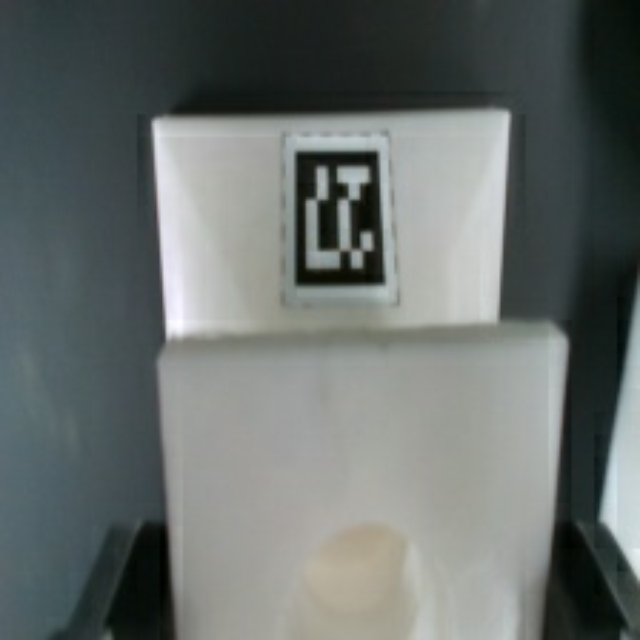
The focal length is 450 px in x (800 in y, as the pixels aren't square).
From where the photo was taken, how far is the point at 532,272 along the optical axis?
130mm

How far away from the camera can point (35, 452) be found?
128mm

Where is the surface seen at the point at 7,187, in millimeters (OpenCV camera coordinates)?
(-81, -18, 116)

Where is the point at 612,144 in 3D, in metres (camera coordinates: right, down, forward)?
(0.080, -0.027, 0.125)

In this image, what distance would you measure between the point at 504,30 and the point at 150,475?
0.120 m

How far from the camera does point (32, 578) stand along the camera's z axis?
134mm

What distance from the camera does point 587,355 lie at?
0.441 ft

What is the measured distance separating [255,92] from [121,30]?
3.4 centimetres

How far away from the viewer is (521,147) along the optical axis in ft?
0.406

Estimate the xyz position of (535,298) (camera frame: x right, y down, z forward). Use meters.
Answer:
(0.061, -0.003, 0.131)

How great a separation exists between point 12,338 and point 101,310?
24 millimetres

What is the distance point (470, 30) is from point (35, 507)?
5.60 inches

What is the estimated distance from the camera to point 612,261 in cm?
13.0

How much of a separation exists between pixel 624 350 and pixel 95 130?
152mm

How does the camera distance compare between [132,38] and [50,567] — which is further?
[50,567]

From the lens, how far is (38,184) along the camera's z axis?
0.117 metres

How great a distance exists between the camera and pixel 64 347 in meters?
0.124

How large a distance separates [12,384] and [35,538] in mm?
27

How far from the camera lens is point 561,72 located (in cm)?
12.1
